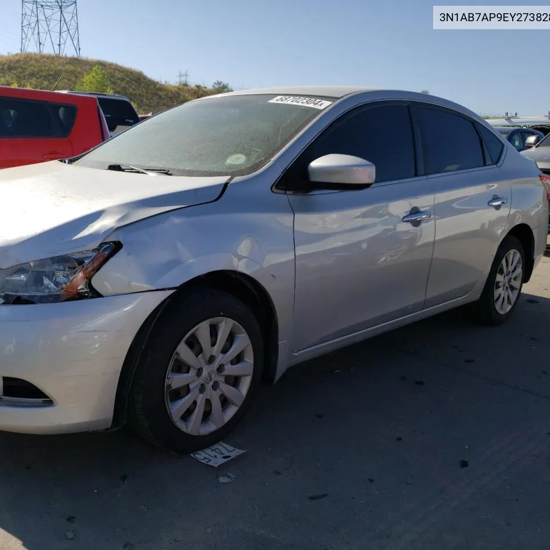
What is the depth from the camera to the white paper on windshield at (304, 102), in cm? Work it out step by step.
Edge pixels: (273, 97), (328, 105)
Real span parallel to the image plane ≈ 31.9 cm
Span in the image = sqrt((328 - 273)^2 + (105 - 97)^2) = 56 px
Focal length ≈ 640 px
Depth = focal length * real span / span in the image = 640 * 31.9 / 56 = 364.6 cm
